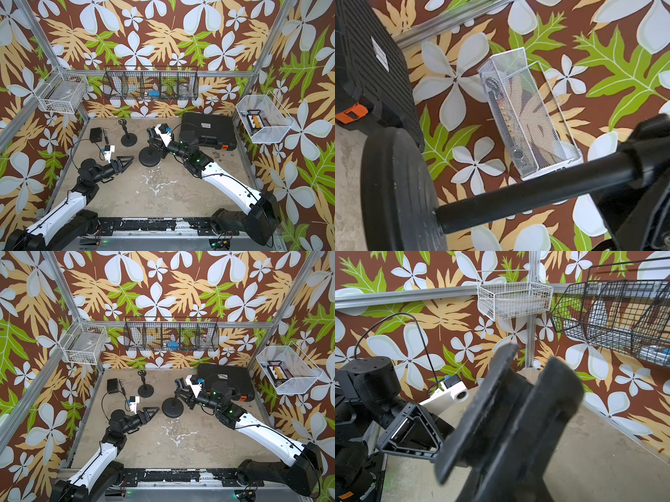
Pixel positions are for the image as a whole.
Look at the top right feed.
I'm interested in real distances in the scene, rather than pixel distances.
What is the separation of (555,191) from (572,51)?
72.6 cm

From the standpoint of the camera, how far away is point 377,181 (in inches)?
4.96

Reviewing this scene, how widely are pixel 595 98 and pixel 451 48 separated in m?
0.396

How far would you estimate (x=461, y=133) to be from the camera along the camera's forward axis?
2.744 ft

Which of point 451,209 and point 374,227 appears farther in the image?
point 451,209

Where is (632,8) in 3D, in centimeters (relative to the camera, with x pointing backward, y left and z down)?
(-87.7, -29.4, -25.6)

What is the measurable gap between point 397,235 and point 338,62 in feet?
1.166

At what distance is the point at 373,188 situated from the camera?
12.4cm

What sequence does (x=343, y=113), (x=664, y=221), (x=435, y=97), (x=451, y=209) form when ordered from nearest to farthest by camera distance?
(x=451, y=209) → (x=664, y=221) → (x=343, y=113) → (x=435, y=97)

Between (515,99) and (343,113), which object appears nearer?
(343,113)

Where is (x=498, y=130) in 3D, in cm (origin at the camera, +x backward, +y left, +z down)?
(-83.0, 1.8, 1.6)

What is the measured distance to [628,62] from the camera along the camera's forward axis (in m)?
0.844

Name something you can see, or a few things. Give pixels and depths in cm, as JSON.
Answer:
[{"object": "black tool case", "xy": [345, 40], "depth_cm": 42.9}]

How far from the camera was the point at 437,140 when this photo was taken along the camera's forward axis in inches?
33.05

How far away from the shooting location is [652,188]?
19.3 cm

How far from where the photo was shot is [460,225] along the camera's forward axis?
0.171 meters

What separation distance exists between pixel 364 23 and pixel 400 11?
10.25 inches

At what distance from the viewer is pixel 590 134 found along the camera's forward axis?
2.655 ft
